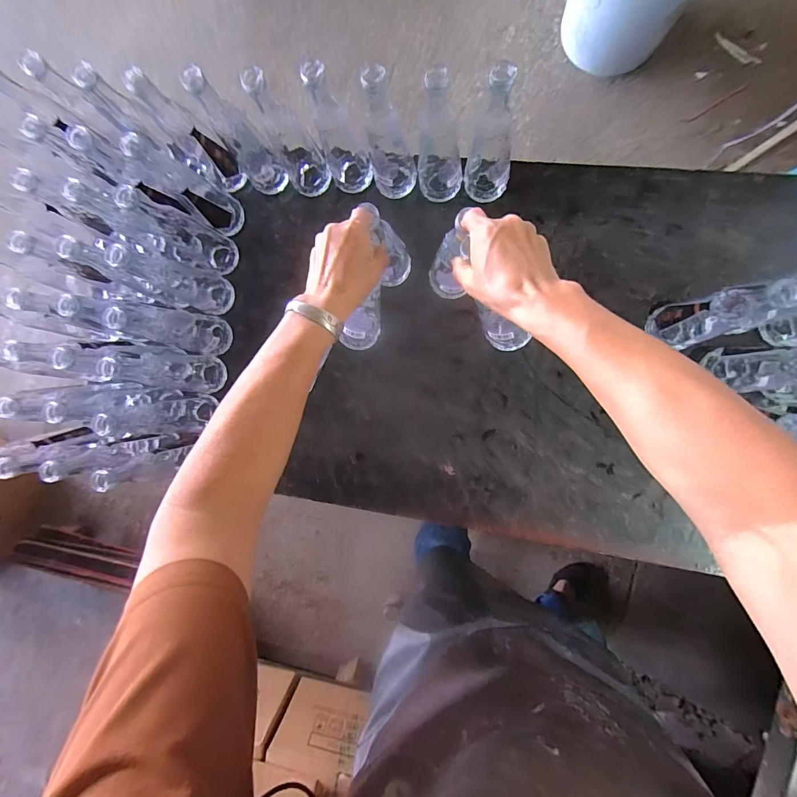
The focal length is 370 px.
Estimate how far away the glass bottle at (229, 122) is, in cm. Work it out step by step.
Endpoints: (186, 68), (280, 193)
Real span ≈ 23.0 cm
Span in the image = √((280 − 186)² + (193 − 68)²) = 156 px
Depth = focal length × real span / span in the image = 370 × 23.0 / 156 = 54.6 cm
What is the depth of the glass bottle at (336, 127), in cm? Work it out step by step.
Endpoints: (308, 61), (360, 193)
Real span ≈ 20.2 cm
Span in the image = √((360 − 308)² + (193 − 61)²) = 142 px
Depth = focal length × real span / span in the image = 370 × 20.2 / 142 = 52.6 cm
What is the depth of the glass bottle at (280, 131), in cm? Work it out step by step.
Endpoints: (250, 67), (321, 195)
Real span ≈ 21.3 cm
Span in the image = √((321 − 250)² + (195 − 67)²) = 146 px
Depth = focal length × real span / span in the image = 370 × 21.3 / 146 = 54.0 cm
